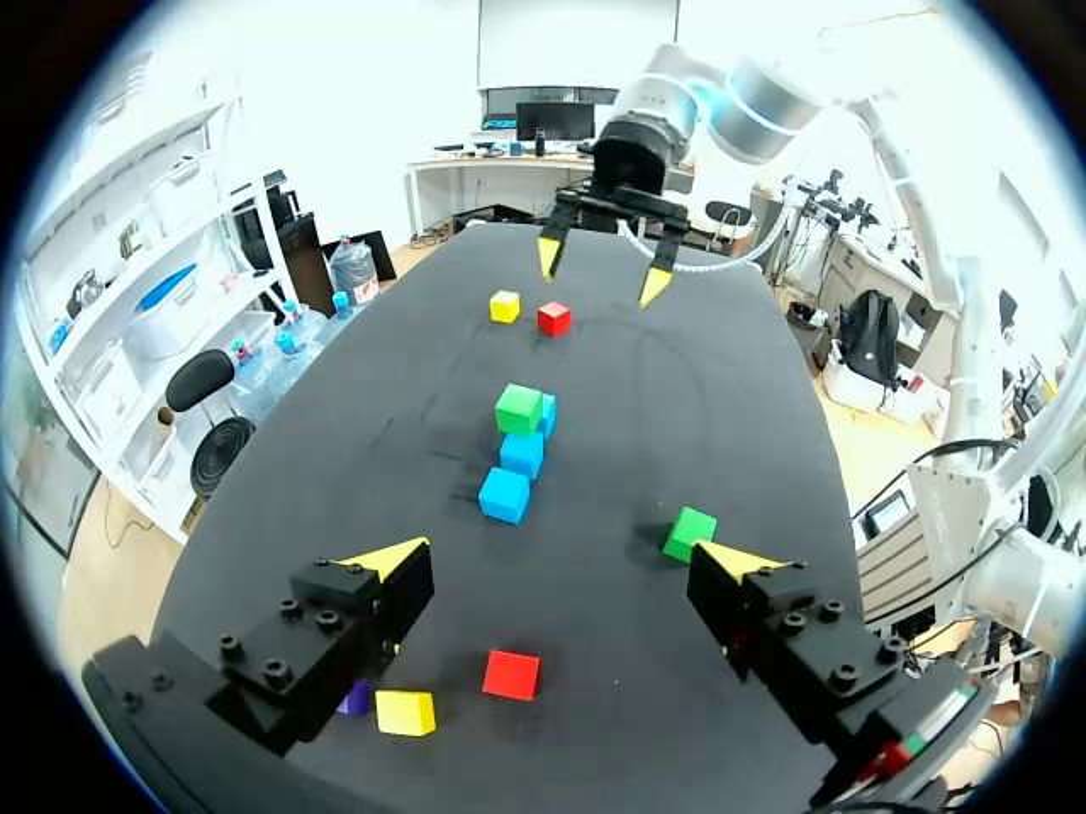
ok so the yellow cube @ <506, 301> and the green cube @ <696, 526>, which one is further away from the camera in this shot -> It's the yellow cube.
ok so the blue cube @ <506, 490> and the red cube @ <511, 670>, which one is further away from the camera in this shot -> It's the blue cube.
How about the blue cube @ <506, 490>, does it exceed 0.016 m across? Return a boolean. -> true
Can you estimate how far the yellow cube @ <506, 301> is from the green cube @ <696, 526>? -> That's roughly 0.351 m.
